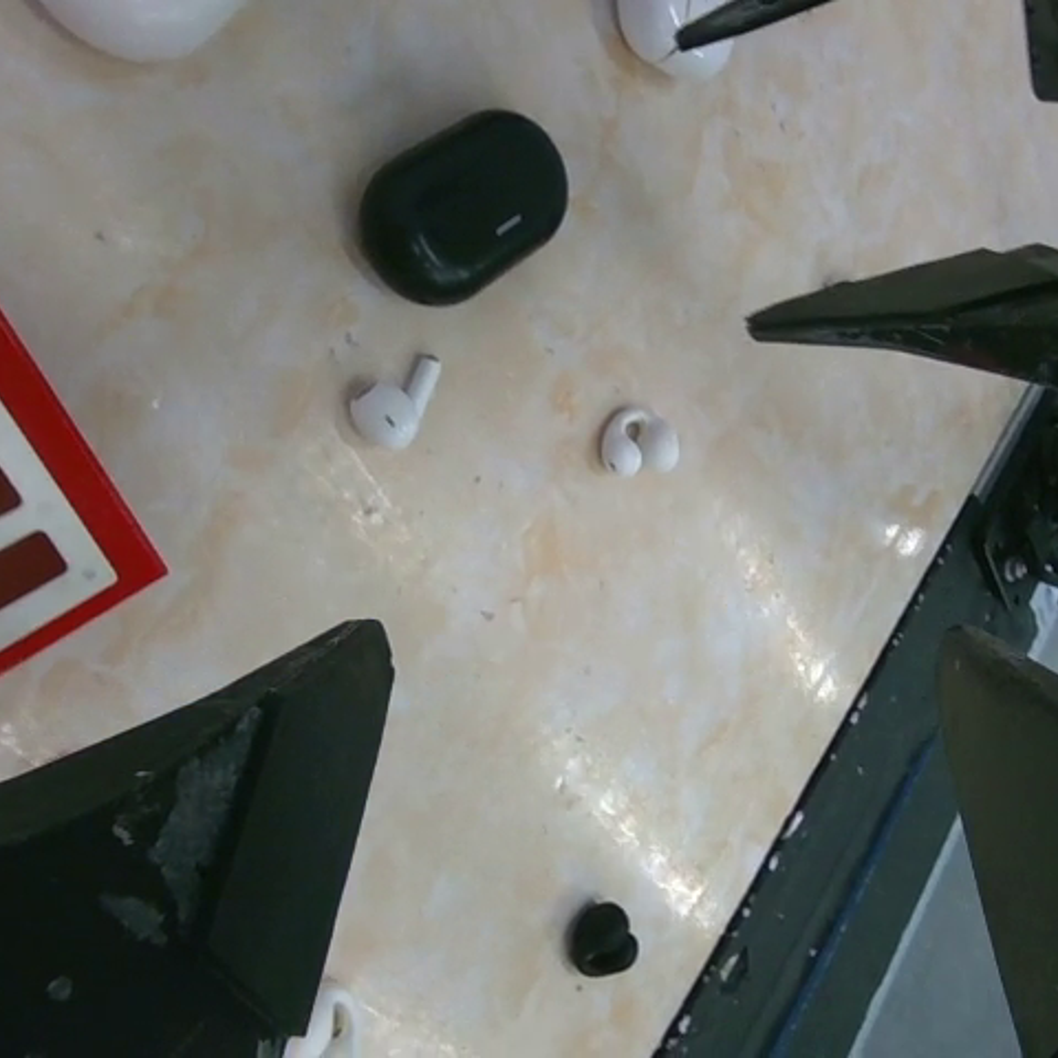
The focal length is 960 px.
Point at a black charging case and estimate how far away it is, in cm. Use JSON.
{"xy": [466, 199], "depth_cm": 24.5}
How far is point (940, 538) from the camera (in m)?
0.484
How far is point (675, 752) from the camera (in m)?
0.349
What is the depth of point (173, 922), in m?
0.084
